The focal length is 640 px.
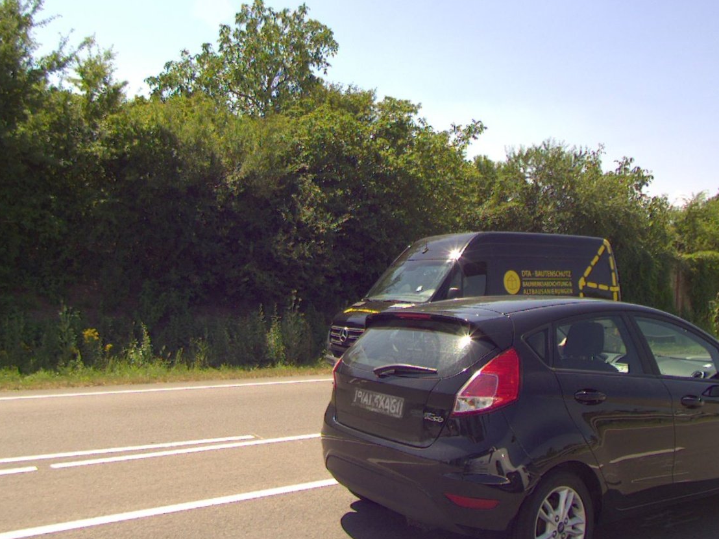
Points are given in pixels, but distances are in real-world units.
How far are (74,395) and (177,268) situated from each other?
747 cm

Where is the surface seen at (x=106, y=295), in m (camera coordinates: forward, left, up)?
(14.83, 6.09, -0.60)

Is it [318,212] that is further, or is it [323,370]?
[318,212]

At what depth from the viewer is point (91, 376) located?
9.95 metres

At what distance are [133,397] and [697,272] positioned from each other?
964 inches

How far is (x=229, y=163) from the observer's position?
16307mm

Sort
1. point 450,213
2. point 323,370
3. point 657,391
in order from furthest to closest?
1. point 450,213
2. point 657,391
3. point 323,370

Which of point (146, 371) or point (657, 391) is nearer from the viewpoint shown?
point (657, 391)

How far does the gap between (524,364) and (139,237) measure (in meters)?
13.3

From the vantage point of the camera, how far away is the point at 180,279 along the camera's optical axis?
15.7m

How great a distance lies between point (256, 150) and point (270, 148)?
4.73ft

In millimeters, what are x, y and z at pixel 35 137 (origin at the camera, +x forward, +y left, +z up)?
(12808, 6779, 2673)

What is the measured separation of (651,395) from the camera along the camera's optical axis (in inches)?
156

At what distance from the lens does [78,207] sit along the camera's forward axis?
47.8ft

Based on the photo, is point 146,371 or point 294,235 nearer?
point 146,371

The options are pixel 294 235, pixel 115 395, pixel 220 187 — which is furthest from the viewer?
pixel 294 235

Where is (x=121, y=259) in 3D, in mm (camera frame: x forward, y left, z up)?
(15206, 5867, 232)

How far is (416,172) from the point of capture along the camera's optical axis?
17.1 metres

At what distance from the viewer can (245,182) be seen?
15.9 metres

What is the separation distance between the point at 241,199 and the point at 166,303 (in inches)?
125

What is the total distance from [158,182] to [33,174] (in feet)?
9.40

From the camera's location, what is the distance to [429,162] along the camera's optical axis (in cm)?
1853

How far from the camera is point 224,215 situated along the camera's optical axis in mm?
15999
